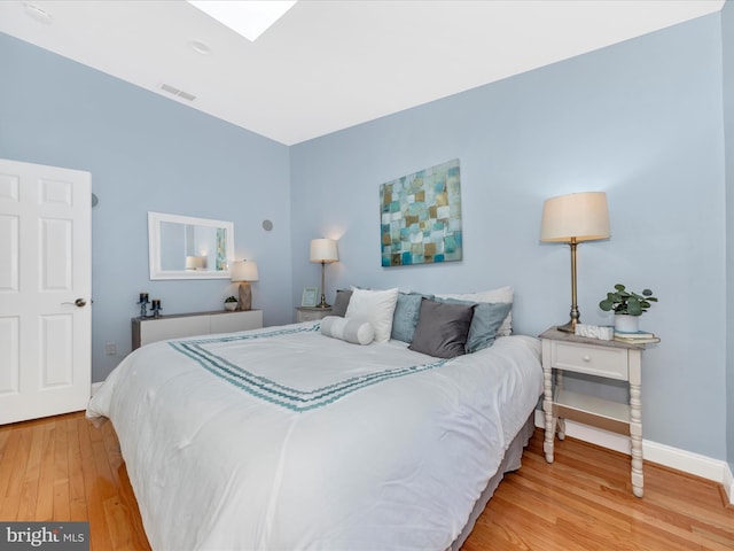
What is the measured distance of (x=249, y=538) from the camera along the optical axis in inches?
30.8

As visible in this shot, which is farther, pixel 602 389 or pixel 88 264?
pixel 88 264

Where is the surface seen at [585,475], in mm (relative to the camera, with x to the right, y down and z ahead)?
(1241, 1137, 1891)

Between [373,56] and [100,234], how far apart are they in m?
2.85

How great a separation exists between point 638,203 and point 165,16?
332 cm

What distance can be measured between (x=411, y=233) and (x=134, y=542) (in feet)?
8.86

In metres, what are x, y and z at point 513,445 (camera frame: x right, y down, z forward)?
(0.80, 0.93, 1.82)

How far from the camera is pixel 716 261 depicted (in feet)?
6.16

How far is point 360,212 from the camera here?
12.0 feet

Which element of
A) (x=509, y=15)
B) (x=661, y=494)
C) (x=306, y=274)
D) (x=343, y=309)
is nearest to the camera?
(x=661, y=494)

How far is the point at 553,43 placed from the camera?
2252mm

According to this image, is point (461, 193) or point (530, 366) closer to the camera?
point (530, 366)

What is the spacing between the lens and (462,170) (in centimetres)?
285

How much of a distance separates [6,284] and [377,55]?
10.8 ft

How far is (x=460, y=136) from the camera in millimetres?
2879

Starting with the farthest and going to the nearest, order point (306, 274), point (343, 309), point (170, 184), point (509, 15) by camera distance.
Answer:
point (306, 274), point (170, 184), point (343, 309), point (509, 15)

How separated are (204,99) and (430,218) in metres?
2.57

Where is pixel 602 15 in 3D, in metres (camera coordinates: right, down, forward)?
(1.42, -1.56, 2.00)

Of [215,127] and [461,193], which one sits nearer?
[461,193]

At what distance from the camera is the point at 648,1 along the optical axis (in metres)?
1.87

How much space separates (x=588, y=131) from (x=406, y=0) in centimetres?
147

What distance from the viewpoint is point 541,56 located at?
2.39 m

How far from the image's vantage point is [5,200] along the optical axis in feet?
8.21
